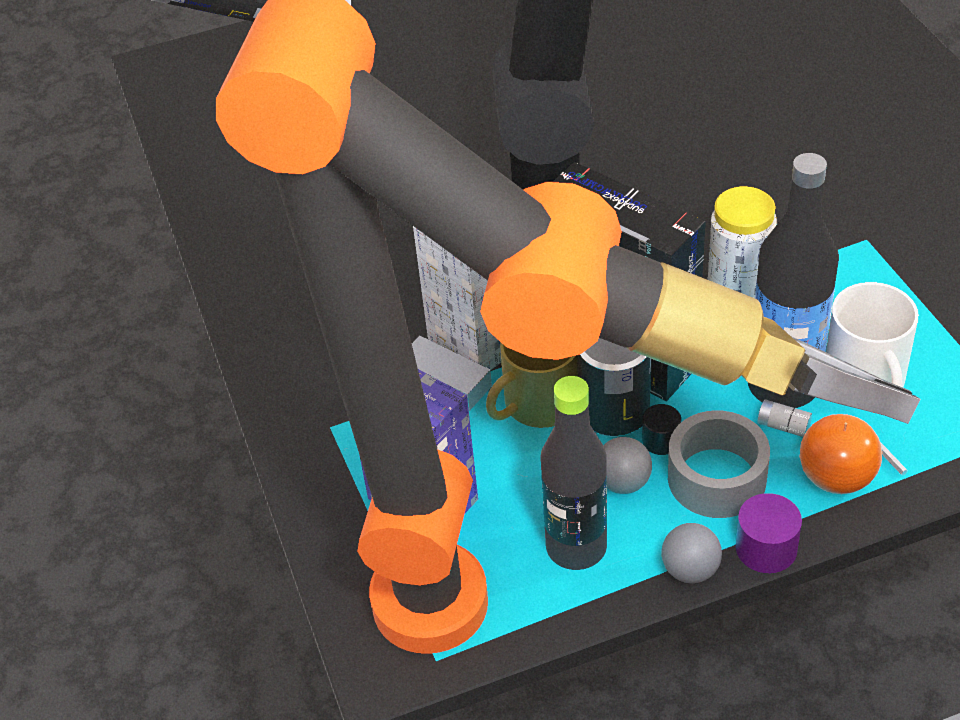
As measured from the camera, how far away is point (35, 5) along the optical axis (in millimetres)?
3313

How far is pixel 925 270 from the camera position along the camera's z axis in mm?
1722

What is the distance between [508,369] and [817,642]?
0.812 m

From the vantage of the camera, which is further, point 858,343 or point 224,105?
point 858,343

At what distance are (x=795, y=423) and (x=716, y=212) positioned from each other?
237mm

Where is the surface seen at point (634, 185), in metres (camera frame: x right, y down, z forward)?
(0.186, -0.211, 1.850)

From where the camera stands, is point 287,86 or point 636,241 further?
point 636,241

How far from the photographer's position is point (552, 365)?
64.75 inches

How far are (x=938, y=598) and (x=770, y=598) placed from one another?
0.234m

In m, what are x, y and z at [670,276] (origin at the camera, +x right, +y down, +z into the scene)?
(0.132, -0.058, 1.062)

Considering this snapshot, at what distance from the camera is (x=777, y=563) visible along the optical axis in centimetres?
145.2

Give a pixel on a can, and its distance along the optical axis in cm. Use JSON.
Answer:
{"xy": [615, 387], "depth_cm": 152.7}

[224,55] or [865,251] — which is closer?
[865,251]

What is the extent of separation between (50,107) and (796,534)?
2.107 metres

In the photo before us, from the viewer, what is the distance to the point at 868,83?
1952 mm

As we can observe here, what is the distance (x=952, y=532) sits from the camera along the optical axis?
2.236 metres

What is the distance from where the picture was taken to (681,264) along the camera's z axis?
1.486 metres

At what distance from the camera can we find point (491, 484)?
61.30 inches
